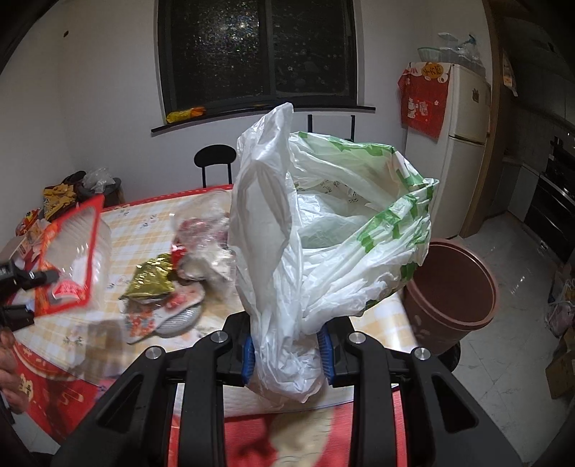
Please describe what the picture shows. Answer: A black two-jawed gripper holds a crumpled plastic bag above a long table scattered with wrappers, in a room with a dark window, a white refrigerator and a large brown tub, while another gripper at the left holds a red and white item.
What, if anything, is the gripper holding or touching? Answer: The gripper is holding a crumpled, clear and white plastic bag with green markings.
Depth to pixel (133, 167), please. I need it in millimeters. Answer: Somewhere near 1206mm.
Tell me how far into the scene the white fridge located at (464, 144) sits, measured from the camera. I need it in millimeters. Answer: Depth: 998mm.
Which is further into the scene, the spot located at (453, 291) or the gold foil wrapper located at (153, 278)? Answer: The farther one is the spot located at (453, 291).
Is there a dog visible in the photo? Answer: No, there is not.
